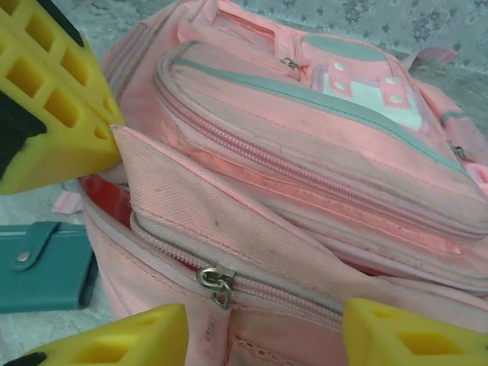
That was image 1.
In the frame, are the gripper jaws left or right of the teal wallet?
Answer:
right
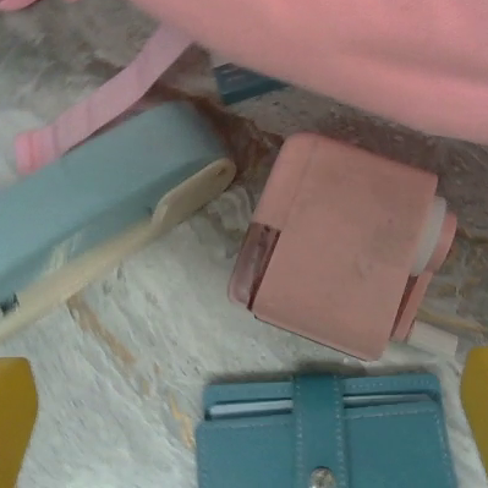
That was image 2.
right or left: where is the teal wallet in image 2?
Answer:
right
